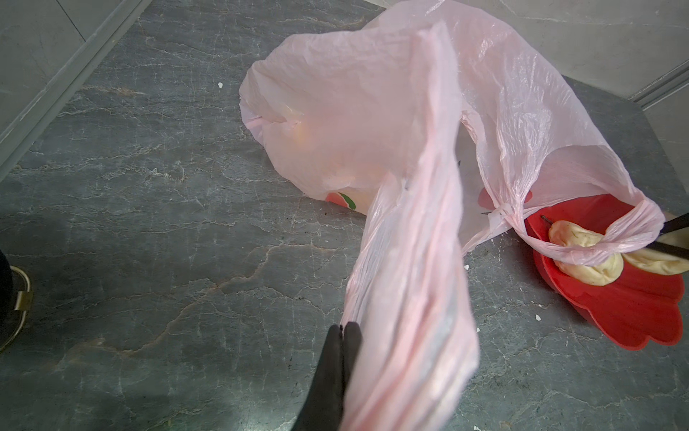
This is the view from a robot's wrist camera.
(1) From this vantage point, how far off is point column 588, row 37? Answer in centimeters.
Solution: 55.3 cm.
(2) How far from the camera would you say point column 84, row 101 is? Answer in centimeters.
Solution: 29.8 cm.
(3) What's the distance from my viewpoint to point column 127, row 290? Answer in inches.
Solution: 9.3 in.
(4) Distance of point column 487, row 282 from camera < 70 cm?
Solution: Yes.
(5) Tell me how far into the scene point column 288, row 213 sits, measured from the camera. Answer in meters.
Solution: 0.301 m.
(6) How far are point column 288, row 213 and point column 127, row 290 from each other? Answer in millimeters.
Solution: 171 mm.
